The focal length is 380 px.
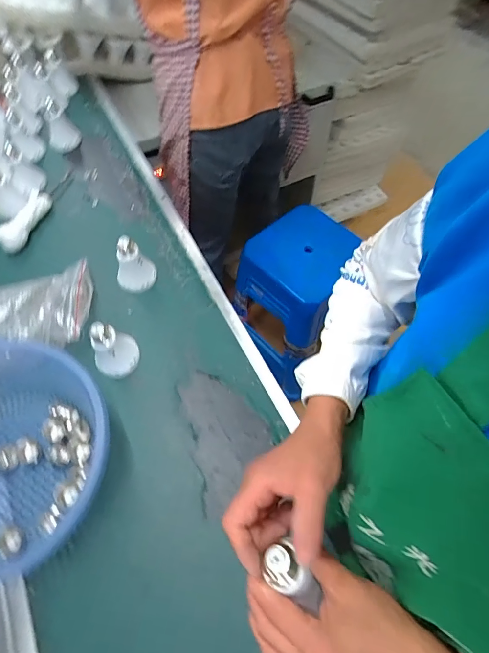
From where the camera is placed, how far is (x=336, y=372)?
1.126 ft

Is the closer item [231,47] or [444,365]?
[444,365]

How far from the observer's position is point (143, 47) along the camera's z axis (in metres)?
0.982

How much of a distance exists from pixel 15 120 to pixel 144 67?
1.397ft

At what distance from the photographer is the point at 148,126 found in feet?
3.262

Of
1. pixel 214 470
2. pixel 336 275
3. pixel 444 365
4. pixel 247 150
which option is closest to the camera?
pixel 444 365

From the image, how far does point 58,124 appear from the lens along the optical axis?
832 millimetres

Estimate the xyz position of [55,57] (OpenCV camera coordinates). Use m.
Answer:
(-0.461, -0.655, 0.920)

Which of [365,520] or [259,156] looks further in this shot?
[259,156]

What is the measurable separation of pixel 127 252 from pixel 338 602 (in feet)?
1.701

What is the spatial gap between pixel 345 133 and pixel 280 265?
2.334 feet

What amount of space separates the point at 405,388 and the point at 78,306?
0.511 m

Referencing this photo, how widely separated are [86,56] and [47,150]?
36.1 cm

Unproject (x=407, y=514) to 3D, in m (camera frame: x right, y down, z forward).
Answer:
(0.106, 0.122, 0.246)

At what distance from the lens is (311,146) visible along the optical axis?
1.305m

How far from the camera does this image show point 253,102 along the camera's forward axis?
797 millimetres

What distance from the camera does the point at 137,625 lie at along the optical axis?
1.342 ft

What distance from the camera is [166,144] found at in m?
0.871

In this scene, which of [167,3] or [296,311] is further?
[296,311]

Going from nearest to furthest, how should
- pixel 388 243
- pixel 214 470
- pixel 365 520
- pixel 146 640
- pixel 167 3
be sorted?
1. pixel 365 520
2. pixel 388 243
3. pixel 146 640
4. pixel 214 470
5. pixel 167 3

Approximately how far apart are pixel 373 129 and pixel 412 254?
1.351m

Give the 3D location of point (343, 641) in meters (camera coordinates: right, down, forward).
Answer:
(0.067, 0.213, 0.256)

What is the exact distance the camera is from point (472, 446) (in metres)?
0.195
